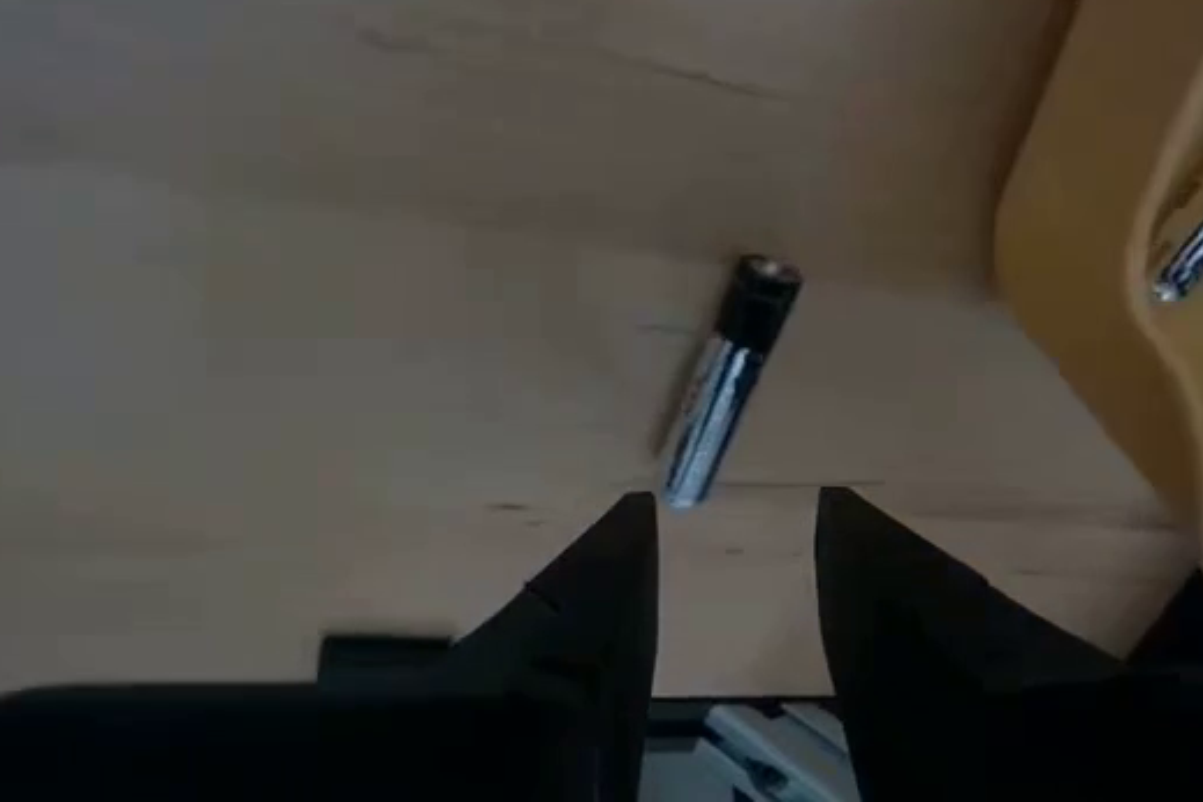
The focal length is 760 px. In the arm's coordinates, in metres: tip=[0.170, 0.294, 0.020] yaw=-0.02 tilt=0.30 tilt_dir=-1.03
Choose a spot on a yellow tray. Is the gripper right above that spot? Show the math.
Yellow tray: at (1116, 270)
Going straight down, the gripper lands at: (703, 437)
Offset right in the image: about 0.042 m
Offset up in the image: about 0.039 m
Image right, in the arm's axes = (cos(yaw), sin(yaw)) = (cos(-0.02), sin(-0.02)) = (1.000, -0.020)
Image up, in the arm's axes = (-sin(yaw), cos(yaw)) = (0.020, 1.000)
Move = offset right * image right + offset up * image up = 0.042 * (1.000, -0.020) + 0.039 * (0.020, 1.000) = (0.043, 0.038) m
Target = tip + move = (0.170, 0.294) + (0.043, 0.038) = (0.213, 0.332) m
Distance to move = sqrt(0.043^2 + 0.038^2) = 0.057 m
Lined up (within 0.02 m)? 0.057 >= 0.02, so no
